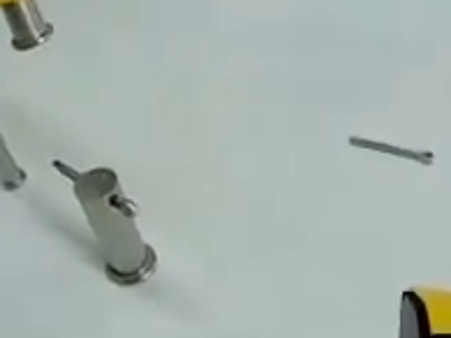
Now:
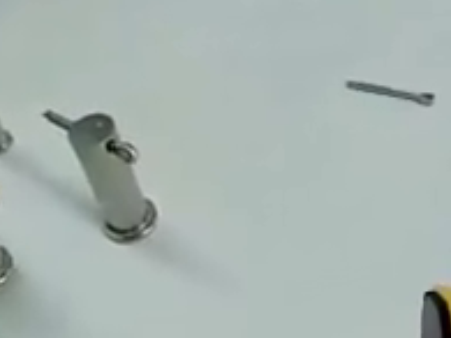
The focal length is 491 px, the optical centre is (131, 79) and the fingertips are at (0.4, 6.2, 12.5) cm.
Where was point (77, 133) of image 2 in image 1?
[82, 185]
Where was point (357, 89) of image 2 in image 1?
[360, 145]
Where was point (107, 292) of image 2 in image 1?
[105, 333]
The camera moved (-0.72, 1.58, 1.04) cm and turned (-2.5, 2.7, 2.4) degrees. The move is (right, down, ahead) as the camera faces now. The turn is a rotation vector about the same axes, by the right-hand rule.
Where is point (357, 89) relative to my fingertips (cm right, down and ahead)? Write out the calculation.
Match in image 1: (360, 145)
Lens distortion: too large to triangulate
Estimated depth ~ 26.3 cm
Right of the camera ~ 13.1 cm
Down from the camera ~ 0.5 cm
Offset = (right, down, depth) - fingertips = (13.1, 0.5, 26.3) - (0.4, 6.2, 12.5) = (12.7, -5.7, 13.8) cm
Between the fingers? no
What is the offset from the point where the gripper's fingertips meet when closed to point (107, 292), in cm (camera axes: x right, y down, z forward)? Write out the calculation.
Match in image 1: (105, 333)
Lens distortion: too large to triangulate
Estimated depth ~ 20.3 cm
Right of the camera ~ -1.0 cm
Down from the camera ~ 9.4 cm
Offset = (right, down, depth) - fingertips = (-1.0, 9.4, 20.3) - (0.4, 6.2, 12.5) = (-1.4, 3.2, 7.8) cm
Between the fingers? no
